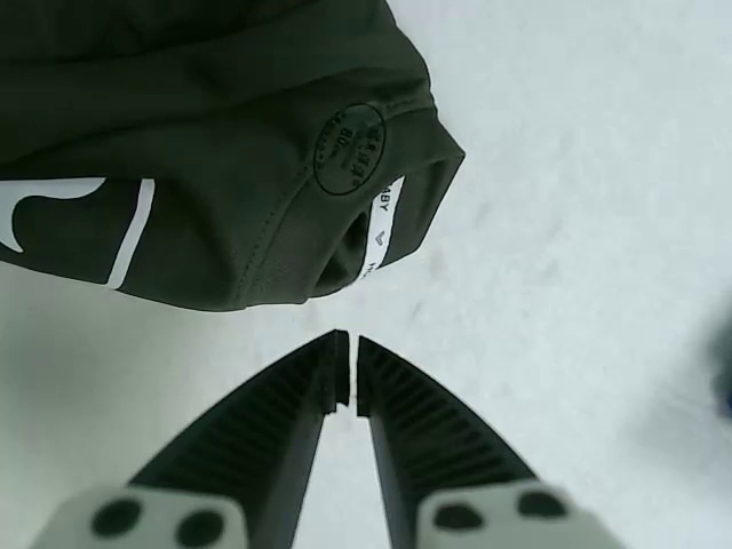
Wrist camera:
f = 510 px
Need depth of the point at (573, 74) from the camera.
about 18.2 cm

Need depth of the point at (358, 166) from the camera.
about 15.9 cm

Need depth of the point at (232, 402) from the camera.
about 10.4 cm

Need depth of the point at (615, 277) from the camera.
about 20.0 cm

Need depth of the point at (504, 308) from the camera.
about 20.3 cm

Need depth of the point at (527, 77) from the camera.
about 18.3 cm

